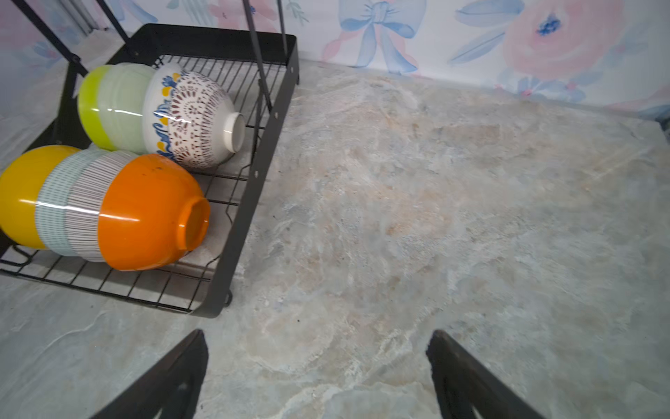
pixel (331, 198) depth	33.3 centimeters
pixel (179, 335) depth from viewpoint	26.3 centimeters
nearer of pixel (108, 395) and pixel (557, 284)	Pixel (108, 395)
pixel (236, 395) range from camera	23.7 centimeters
